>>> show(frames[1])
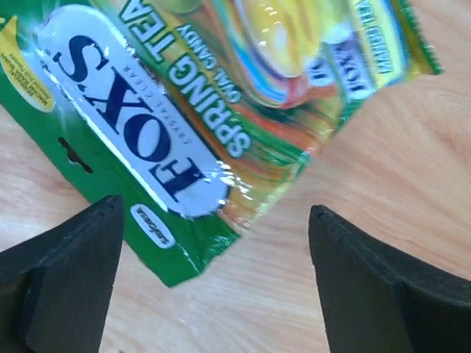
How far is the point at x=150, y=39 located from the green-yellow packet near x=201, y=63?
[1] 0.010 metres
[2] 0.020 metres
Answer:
[2] 0.020 metres
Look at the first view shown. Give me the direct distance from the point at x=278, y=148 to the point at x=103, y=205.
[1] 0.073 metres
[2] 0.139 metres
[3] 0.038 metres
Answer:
[1] 0.073 metres
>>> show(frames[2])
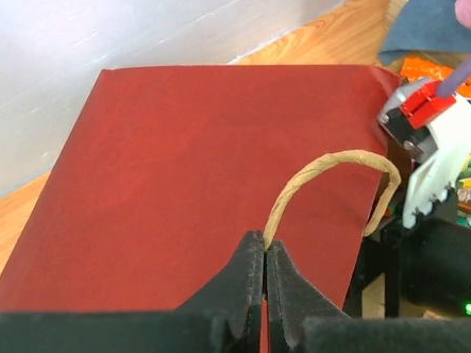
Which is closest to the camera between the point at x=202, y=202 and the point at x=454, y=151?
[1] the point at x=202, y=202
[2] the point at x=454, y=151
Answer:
[2] the point at x=454, y=151
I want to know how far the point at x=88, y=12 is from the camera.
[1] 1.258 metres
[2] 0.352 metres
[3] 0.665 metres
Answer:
[2] 0.352 metres
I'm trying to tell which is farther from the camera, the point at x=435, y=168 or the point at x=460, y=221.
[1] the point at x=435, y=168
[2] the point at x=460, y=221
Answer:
[2] the point at x=460, y=221
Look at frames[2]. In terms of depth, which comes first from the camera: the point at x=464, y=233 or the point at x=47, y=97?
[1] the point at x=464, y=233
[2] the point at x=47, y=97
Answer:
[1] the point at x=464, y=233
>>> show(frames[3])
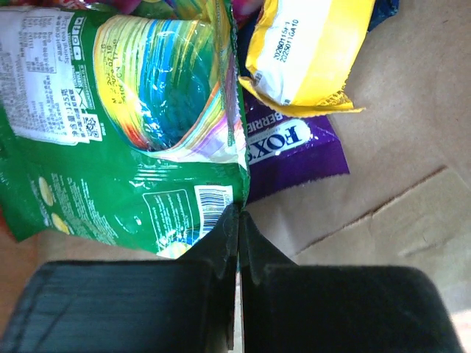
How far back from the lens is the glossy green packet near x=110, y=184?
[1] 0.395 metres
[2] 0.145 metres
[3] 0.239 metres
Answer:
[2] 0.145 metres
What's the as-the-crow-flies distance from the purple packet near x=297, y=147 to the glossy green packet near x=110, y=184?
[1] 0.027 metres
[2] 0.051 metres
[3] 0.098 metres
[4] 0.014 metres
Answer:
[3] 0.098 metres
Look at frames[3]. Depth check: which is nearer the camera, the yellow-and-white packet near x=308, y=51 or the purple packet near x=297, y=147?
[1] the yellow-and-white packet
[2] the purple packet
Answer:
[1] the yellow-and-white packet
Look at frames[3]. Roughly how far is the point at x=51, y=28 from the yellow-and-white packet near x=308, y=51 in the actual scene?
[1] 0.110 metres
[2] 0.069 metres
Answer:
[1] 0.110 metres
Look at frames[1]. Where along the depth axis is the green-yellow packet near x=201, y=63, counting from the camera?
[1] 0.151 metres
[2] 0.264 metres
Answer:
[1] 0.151 metres
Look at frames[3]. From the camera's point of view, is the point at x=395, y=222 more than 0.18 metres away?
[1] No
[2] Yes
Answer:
[1] No
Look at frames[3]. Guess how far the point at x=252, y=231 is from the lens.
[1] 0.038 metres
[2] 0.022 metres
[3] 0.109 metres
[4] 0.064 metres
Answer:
[3] 0.109 metres
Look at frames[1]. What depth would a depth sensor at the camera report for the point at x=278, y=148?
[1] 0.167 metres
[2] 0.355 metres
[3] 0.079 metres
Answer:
[1] 0.167 metres
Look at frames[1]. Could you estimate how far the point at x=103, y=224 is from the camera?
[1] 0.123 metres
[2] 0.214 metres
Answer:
[1] 0.123 metres
